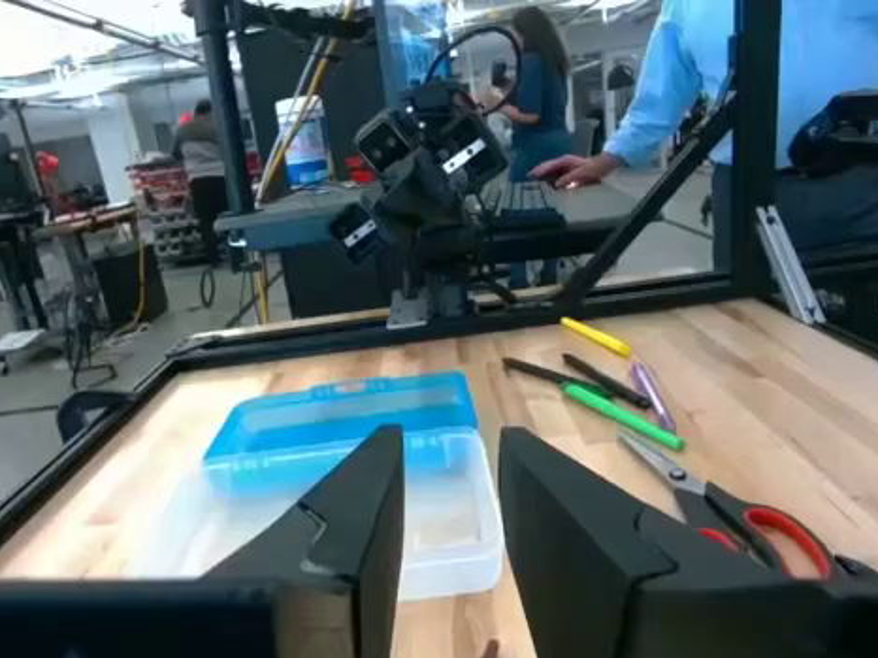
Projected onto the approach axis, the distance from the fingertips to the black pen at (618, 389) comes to 34.8 cm.
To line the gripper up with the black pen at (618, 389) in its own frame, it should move 16.7 cm right and 14.2 cm down.
